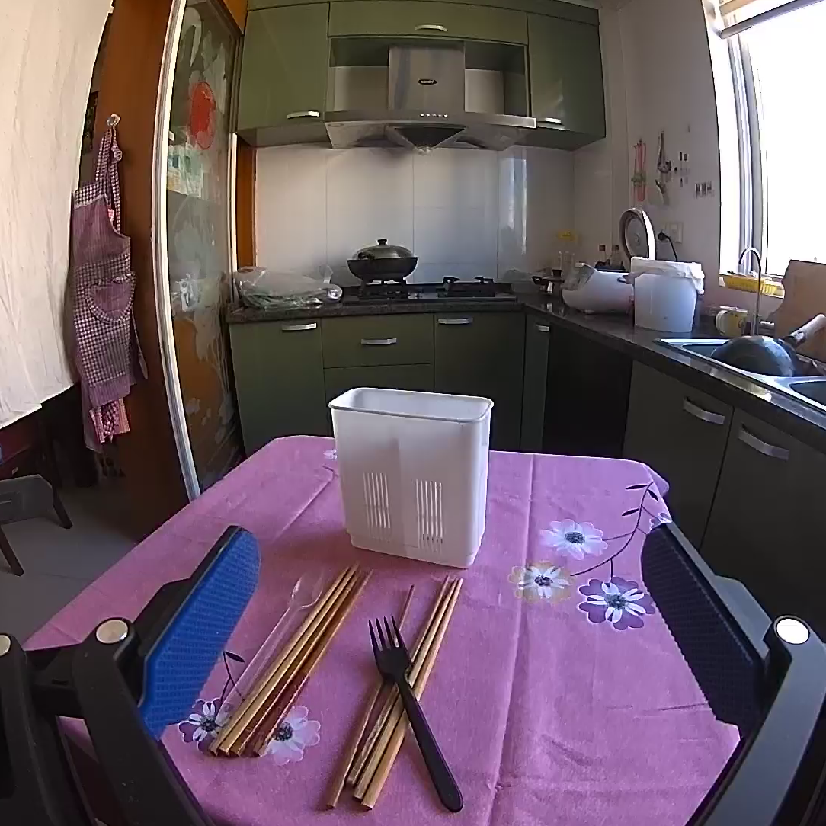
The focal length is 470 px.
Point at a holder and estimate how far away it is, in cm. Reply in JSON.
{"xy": [412, 478], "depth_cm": 41.7}
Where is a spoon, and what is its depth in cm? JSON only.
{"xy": [289, 621], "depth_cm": 36.0}
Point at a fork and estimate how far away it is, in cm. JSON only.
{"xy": [412, 710], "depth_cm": 27.1}
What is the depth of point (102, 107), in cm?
101.6
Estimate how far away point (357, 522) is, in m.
0.458
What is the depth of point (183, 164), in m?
1.304
